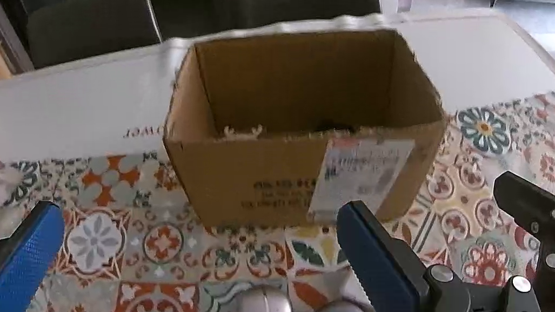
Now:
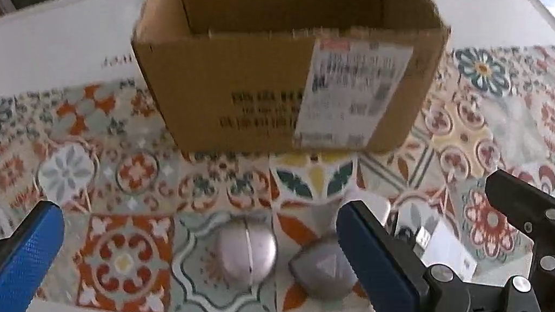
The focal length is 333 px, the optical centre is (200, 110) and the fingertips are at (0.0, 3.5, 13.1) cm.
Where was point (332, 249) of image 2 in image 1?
out of view
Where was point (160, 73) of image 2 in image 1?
[188, 166]
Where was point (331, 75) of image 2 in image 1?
[341, 167]
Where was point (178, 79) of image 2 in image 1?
[204, 171]
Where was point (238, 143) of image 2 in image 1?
[256, 218]
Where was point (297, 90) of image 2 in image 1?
[311, 179]
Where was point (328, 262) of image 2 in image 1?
out of view
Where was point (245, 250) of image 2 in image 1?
out of view
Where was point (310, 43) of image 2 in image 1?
[324, 144]
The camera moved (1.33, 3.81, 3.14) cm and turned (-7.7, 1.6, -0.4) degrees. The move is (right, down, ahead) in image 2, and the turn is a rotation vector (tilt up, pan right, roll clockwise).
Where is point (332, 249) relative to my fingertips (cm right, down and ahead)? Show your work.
Match in image 1: out of view, so can't triangulate
Depth by eye ≈ 23.5 cm
Right of the camera ≈ 10.6 cm
Down from the camera ≈ 11.2 cm
Offset = (right, down, depth) - fingertips = (10.6, 11.2, 23.5) - (0.0, 3.5, 13.1) = (10.6, 7.7, 10.4) cm
Would closing now pinch that exact spot? no
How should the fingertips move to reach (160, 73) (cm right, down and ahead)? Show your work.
Match in image 1: (188, 166)
Lens distortion: small
Corrected for the turn = (188, 166) rotated by (7.7, -1.6, 0.4) degrees = (179, 121)
Shift in y = 121 - 73 = 48 px
Pixels from centre = 121 - 110 = 11 px
Depth = (focal length × move down - pixels from centre × move ahead) / shift = (333 × 3.81 - 11 × 3.14) / 48 = (1268.73 - 34.54) / 48 = 1234.19 / 48 = 25.7 cm
Right of the camera = (x - centre x) × depth / focal length = (160 - 200) × 25.7 / 333 = -3.1 cm
Down from the camera = (y - centre y) × depth / focal length = (73 - 110) × 25.7 / 333 = -2.9 cm
Offset = (right, down, depth) - fingertips = (-3.1, -2.9, 25.7) - (0.0, 3.5, 13.1) = (-3.1, -6.4, 12.6) cm
Would closing now pinch that exact spot? no
